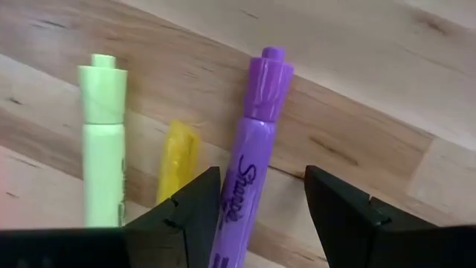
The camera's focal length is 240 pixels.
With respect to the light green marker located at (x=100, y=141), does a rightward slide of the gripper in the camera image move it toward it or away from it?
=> away from it
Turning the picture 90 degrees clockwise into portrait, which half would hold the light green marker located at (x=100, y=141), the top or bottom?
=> top
